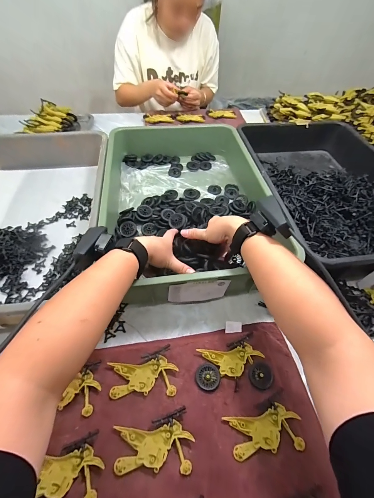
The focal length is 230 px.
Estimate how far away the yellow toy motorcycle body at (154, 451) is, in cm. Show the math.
Edges: (114, 463), (191, 463)
Physical size: about 10.4 cm
Size in the image = 191 - 114 = 77 px
Distance from the camera = focal length * physical size / size in the image = 230 * 10.4 / 77 = 31.1 cm
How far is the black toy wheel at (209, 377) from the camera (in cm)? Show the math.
Edges: (207, 362), (207, 392)
Physical size: about 4.6 cm
Size in the image = 392 - 362 = 30 px
Distance from the camera = focal length * physical size / size in the image = 230 * 4.6 / 30 = 35.3 cm
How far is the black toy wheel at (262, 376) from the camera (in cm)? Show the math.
Edges: (260, 361), (260, 390)
Physical size: about 4.6 cm
Size in the image = 390 - 361 = 29 px
Distance from the camera = focal length * physical size / size in the image = 230 * 4.6 / 29 = 36.5 cm
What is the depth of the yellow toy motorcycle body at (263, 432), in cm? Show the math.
Edges: (232, 453), (304, 440)
Physical size: about 10.2 cm
Size in the image = sqrt((304 - 232)^2 + (453 - 440)^2) = 73 px
Distance from the camera = focal length * physical size / size in the image = 230 * 10.2 / 73 = 32.1 cm
